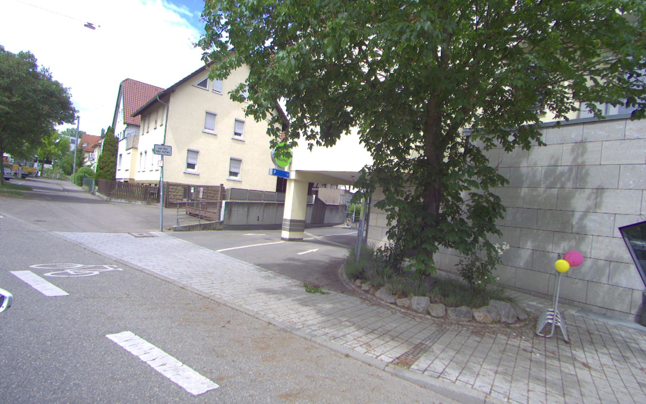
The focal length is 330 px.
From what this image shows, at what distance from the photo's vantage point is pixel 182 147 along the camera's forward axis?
933 inches

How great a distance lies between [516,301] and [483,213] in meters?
2.01

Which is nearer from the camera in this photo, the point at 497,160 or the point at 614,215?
the point at 614,215

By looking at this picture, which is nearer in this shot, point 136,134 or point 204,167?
point 204,167

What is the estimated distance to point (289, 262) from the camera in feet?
30.0

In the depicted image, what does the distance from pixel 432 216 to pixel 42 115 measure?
2094 cm

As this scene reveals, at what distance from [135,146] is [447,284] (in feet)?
104

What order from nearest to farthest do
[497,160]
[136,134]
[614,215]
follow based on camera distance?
1. [614,215]
2. [497,160]
3. [136,134]

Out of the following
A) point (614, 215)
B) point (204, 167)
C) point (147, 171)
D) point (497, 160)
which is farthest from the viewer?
point (147, 171)

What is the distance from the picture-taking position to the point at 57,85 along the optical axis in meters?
17.6

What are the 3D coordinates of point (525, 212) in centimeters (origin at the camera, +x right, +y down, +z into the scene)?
(522, 5, 860)

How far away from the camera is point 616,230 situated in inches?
285

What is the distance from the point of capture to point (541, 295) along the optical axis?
820 centimetres

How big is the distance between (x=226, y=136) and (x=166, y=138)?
4.37 meters

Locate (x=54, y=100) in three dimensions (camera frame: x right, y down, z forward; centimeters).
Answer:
(-1405, -553, 1727)

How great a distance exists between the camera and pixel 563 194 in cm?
799

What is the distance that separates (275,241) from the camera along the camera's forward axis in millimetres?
13413

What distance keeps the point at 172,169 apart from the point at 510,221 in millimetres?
21555

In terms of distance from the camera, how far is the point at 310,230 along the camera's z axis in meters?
23.0

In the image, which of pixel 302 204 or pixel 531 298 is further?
pixel 302 204

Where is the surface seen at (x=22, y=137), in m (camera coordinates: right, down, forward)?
(-17.50, -4.07, 19.22)

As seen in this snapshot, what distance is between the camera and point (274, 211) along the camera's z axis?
19.4 metres

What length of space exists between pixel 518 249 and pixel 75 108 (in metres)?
24.0
